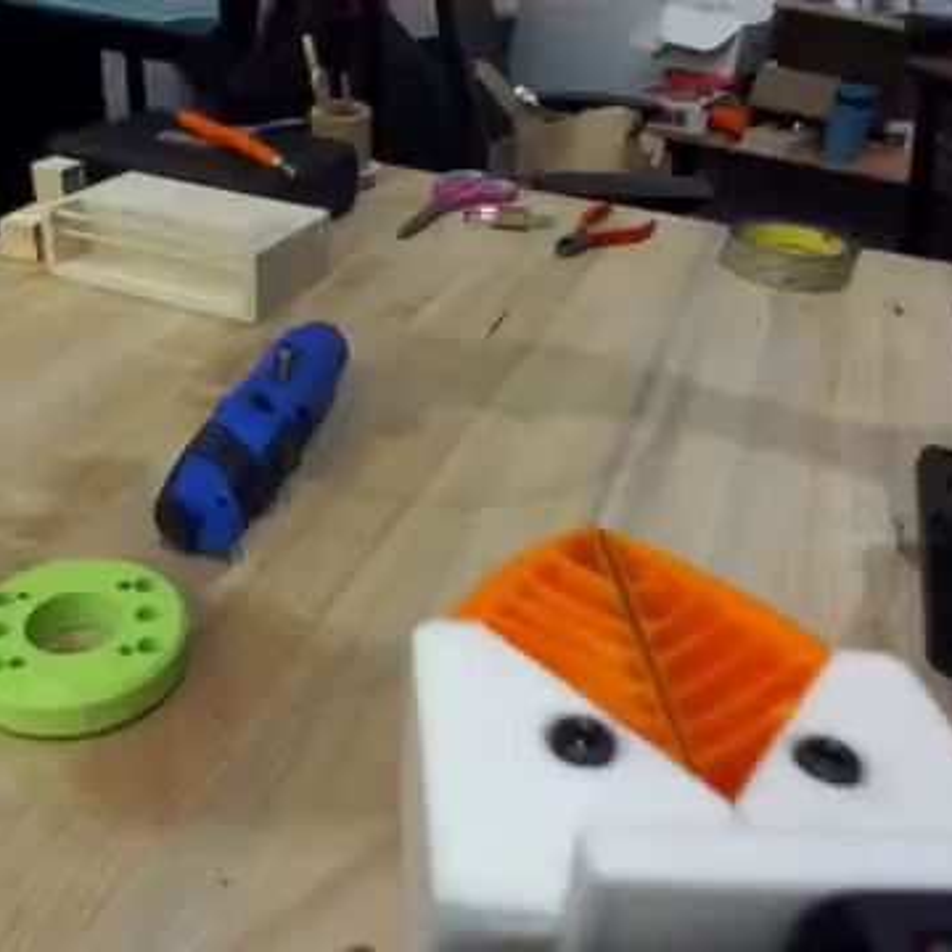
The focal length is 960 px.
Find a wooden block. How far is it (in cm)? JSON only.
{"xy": [202, 249], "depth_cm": 68.0}
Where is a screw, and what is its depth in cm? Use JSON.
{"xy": [577, 736], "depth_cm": 11.4}
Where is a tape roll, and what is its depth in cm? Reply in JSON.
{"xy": [789, 255], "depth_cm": 77.4}
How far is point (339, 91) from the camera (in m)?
1.07
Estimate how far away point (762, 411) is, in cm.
60.3
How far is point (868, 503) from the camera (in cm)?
52.2
